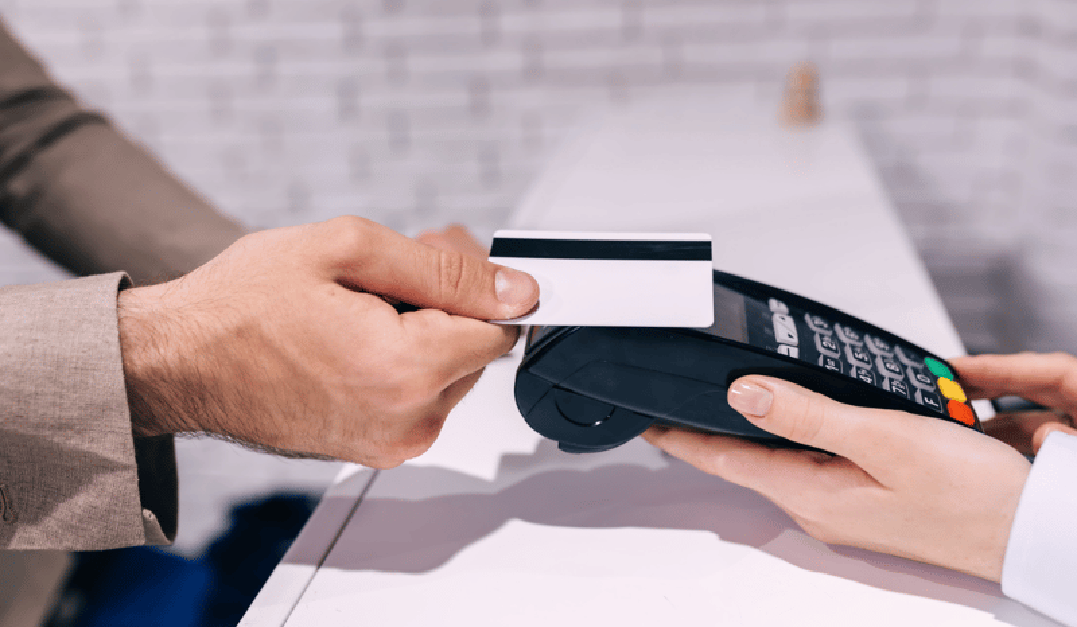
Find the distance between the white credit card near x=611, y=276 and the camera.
The depth is 310 millimeters.

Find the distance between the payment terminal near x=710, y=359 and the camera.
The depth is 298 millimeters.

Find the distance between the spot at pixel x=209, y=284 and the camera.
The depth is 309 millimeters.

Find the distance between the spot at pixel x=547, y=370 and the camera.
The depth is 304 millimeters.

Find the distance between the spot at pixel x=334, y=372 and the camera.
The depth is 295 millimeters.

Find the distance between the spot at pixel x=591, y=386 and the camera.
The depth is 306 millimeters.

